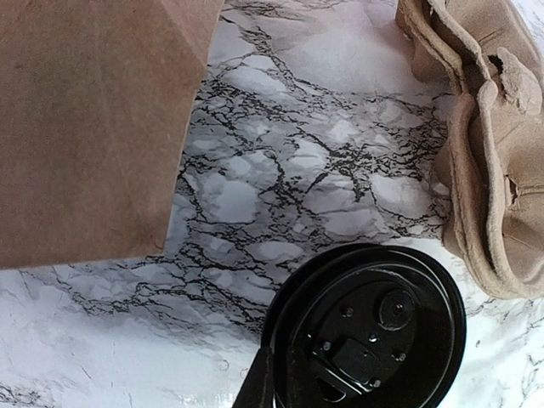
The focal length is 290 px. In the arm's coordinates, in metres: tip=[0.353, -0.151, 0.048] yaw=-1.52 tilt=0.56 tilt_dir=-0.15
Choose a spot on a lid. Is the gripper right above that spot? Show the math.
Lid: at (374, 331)
Going straight down, the gripper lands at: (270, 328)
Error right in the image ≈ 0.043 m
Error up in the image ≈ 0.002 m
Image right, in the arm's axes = (cos(yaw), sin(yaw)) = (cos(-1.52), sin(-1.52)) = (0.051, -0.999)
Image up, in the arm's axes = (-sin(yaw), cos(yaw)) = (0.999, 0.051)
Move = error right * image right + error up * image up = 0.043 * (0.051, -0.999) + 0.002 * (0.999, 0.051) = (0.004, -0.043) m
New position = tip + move = (0.353, -0.151) + (0.004, -0.043) = (0.357, -0.194) m
Distance to move = sqrt(0.004^2 + (-0.043)^2) = 0.043 m
Lined up (within 0.02 m)? 0.043 >= 0.02, so no
